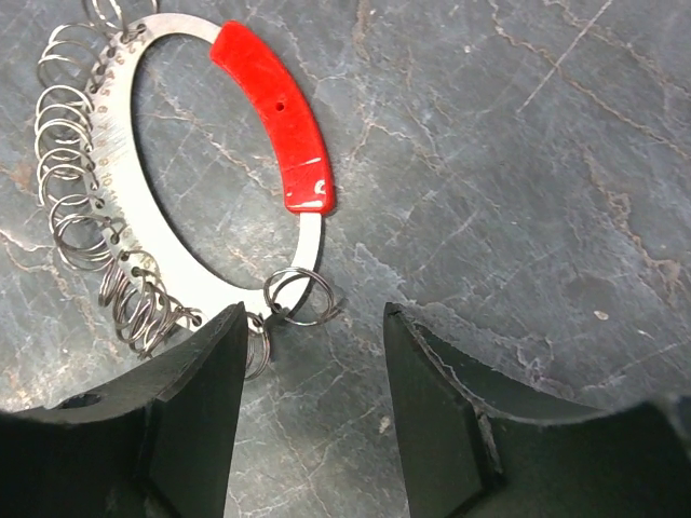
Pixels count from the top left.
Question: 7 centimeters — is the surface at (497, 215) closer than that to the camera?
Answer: No.

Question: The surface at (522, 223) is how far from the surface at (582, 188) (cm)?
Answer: About 2.0 centimeters.

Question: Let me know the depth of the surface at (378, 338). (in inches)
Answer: About 6.1 inches.

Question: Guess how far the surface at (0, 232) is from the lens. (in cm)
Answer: About 19.3 centimeters.

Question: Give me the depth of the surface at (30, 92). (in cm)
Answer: About 19.4 centimeters.

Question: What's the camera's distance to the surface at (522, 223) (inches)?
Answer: About 5.9 inches.

